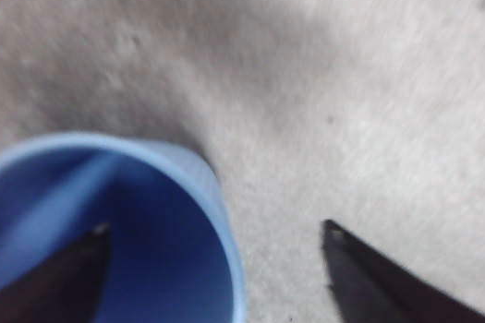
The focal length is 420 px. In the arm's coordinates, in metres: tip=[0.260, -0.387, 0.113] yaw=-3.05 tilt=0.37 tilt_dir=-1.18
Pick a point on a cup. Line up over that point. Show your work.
Cup: pixel (164, 273)
Spot straight below the gripper: (239, 191)
Gap right in the picture ≈ -0.028 m
Gap up in the picture ≈ -0.027 m
Picture right, in the arm's axes = (cos(yaw), sin(yaw)) = (cos(-3.05), sin(-3.05)) = (-0.996, -0.091)
Picture up, in the arm's axes = (-sin(yaw), cos(yaw)) = (0.091, -0.996)
Move = gap right · picture right + gap up · picture up = -0.028 · (-0.996, -0.091) + (-0.027) · (0.091, -0.996) = (0.025, 0.029) m
Target = tip + move = (0.260, -0.387) + (0.025, 0.029) = (0.285, -0.358) m
Distance to move = √(0.025² + 0.029²) = 0.038 m
Lined up already (within 0.02 m)? 0.038 ≥ 0.02, so no
